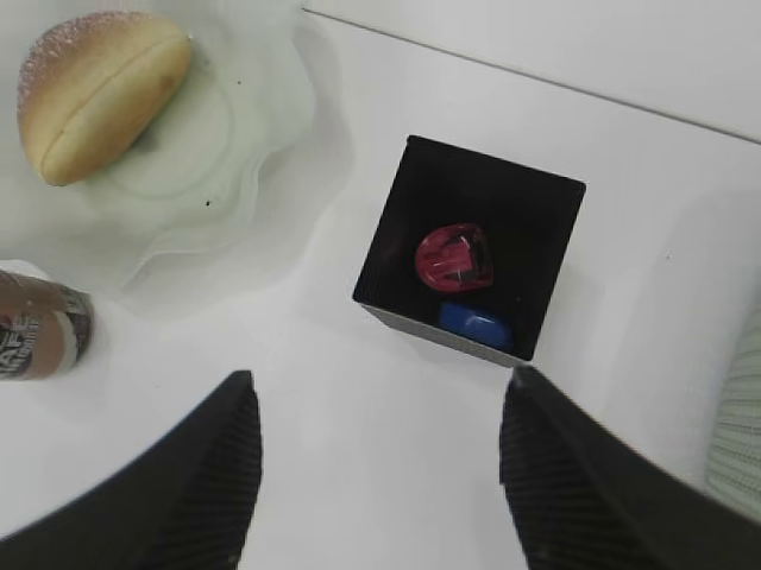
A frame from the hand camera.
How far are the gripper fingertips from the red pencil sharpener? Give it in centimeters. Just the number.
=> 18.1
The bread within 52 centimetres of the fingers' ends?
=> Yes.
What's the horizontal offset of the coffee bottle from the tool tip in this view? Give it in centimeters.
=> 17.6 to the left
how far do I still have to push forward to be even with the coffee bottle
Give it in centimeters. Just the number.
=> 16.9
